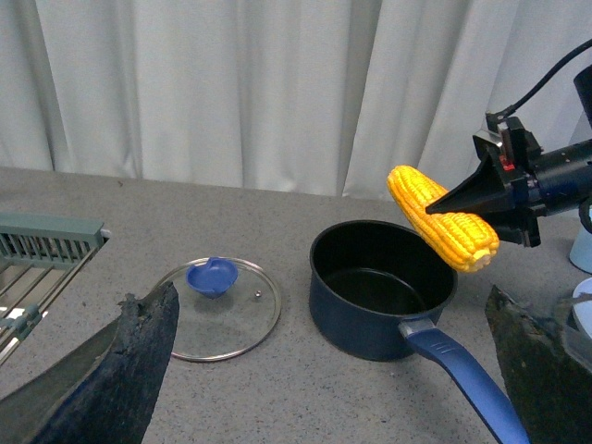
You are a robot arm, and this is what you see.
Depth-wise, along the approach, the corn located at (x=465, y=240) lies in front of the fingers by seven inches.
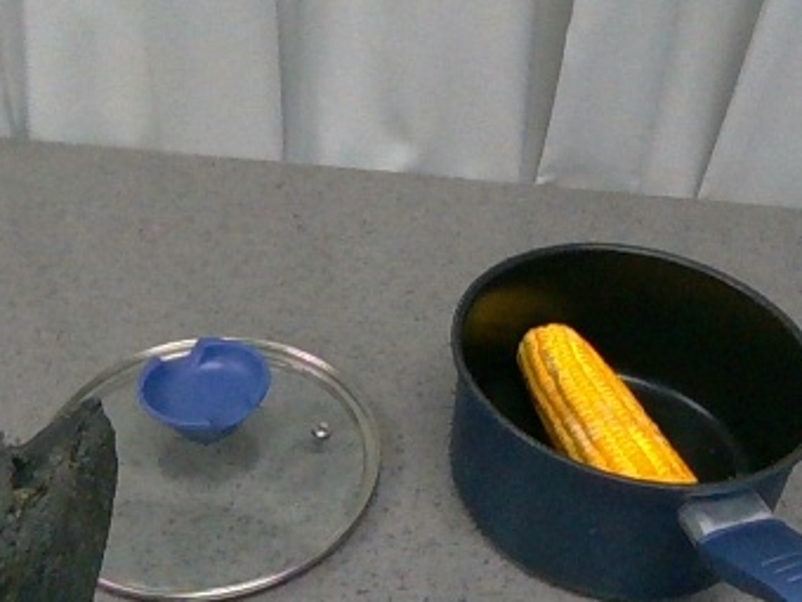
Depth-wise, along the approach, the corn located at (x=595, y=423) lies in front of the fingers by ten inches.
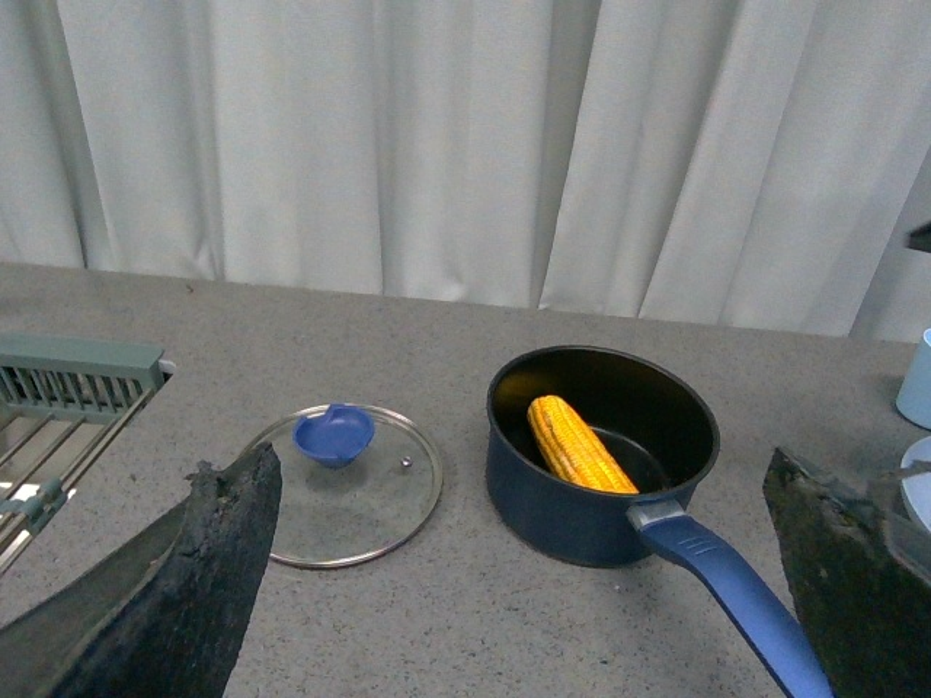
Depth-wise, along the approach, the corn located at (x=576, y=457) lies in front of the fingers by ten inches.
